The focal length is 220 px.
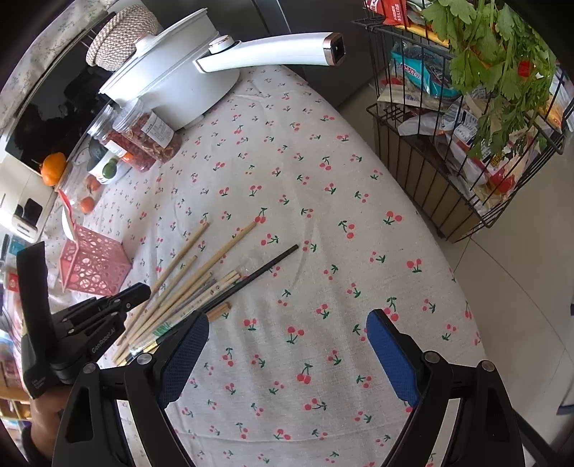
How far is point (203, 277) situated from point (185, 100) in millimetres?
275

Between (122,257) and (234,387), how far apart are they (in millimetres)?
249

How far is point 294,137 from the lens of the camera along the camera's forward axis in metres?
0.236

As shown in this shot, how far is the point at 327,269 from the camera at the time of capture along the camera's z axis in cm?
18.1

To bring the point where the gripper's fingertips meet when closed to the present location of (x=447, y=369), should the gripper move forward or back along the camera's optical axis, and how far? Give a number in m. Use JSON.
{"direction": "back", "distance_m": 0.071}

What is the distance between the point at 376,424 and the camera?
0.409ft

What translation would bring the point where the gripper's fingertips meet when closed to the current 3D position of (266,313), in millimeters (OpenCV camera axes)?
(-21, 16, 59)

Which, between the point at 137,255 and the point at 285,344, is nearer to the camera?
the point at 285,344

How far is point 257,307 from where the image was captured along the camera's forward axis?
19.2 centimetres

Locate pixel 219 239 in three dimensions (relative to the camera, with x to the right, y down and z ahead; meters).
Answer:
(-0.074, -0.014, 0.227)

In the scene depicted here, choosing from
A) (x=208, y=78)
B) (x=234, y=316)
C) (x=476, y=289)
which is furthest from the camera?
(x=476, y=289)

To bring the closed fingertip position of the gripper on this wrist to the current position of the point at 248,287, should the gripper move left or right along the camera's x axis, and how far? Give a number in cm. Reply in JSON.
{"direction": "left", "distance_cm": 3.9}

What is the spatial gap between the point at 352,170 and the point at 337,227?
0.202ft

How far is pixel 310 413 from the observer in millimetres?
145

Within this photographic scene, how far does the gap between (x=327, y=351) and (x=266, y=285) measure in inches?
3.09

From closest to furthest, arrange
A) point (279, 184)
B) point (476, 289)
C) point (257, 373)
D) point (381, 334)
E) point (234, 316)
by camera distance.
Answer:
point (381, 334) → point (257, 373) → point (234, 316) → point (279, 184) → point (476, 289)

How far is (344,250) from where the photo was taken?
180 millimetres

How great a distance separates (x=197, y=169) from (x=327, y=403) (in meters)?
0.310

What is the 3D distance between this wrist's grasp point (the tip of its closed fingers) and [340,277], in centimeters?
6.4

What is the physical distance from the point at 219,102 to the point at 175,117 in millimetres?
85

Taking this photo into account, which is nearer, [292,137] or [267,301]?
[267,301]

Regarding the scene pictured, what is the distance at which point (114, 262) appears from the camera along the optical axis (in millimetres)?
237

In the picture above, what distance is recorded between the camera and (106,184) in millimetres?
374

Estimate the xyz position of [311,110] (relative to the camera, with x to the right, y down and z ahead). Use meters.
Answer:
(0.029, -0.183, 0.242)

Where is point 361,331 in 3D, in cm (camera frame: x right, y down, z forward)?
(5.6, 6.1, 15.7)

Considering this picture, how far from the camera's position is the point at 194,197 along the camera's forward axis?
25.9 centimetres

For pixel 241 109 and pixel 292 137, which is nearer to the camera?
pixel 292 137
